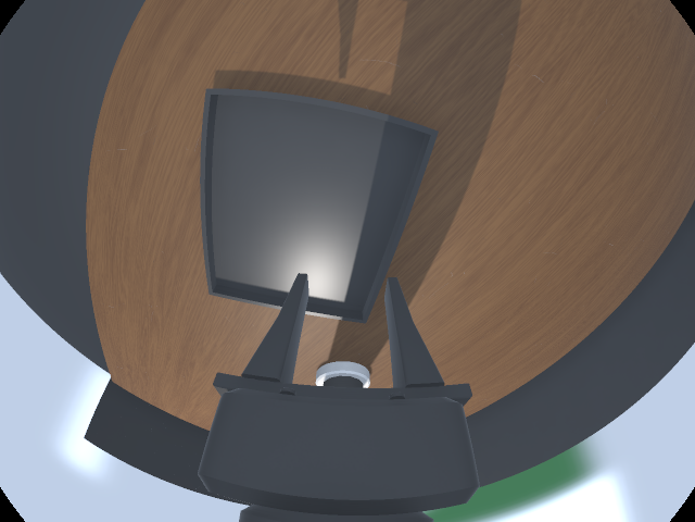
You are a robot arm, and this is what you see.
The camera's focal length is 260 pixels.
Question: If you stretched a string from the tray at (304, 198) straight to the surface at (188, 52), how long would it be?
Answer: 18 centimeters.

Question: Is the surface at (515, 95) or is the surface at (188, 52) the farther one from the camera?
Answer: The surface at (515, 95).

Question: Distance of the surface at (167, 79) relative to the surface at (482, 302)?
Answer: 45 centimeters.

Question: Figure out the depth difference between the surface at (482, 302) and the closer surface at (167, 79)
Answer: 16 centimeters.

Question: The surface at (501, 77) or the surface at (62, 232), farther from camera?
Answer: The surface at (62, 232).

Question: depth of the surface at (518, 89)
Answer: 17 centimeters.

